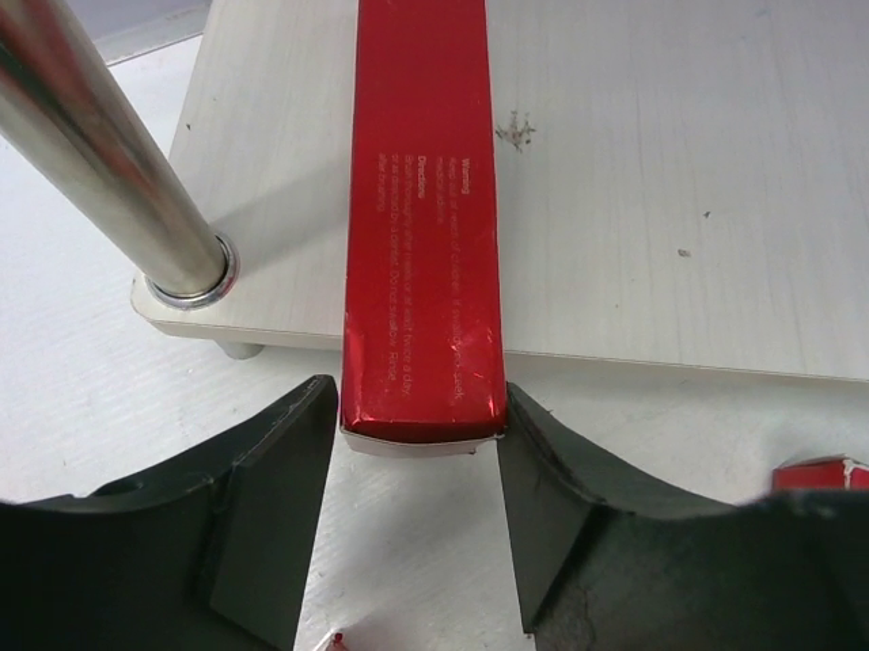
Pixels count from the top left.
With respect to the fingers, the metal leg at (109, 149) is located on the left.
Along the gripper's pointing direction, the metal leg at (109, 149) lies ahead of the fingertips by 2.2 cm.
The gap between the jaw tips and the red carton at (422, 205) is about 5.1 cm.
